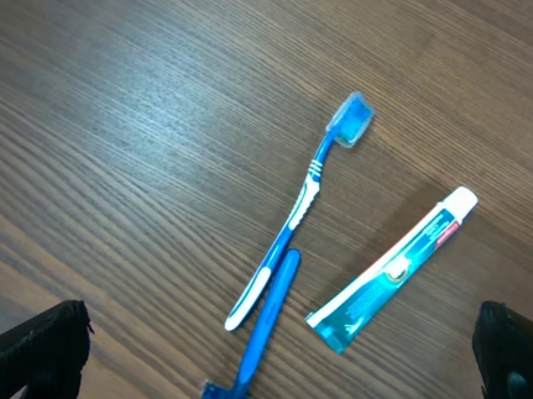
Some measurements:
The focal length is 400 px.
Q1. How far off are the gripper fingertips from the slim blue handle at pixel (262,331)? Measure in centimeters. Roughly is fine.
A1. About 18 cm.

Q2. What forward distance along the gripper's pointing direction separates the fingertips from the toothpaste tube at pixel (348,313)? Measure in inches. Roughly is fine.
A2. About 5 in.

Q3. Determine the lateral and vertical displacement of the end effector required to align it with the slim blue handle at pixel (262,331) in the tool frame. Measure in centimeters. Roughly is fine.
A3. 1 cm to the left; 13 cm down.

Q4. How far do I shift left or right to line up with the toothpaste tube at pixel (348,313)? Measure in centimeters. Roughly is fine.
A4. 4 cm to the right.

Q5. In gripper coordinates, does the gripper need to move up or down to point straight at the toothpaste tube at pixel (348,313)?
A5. Down.

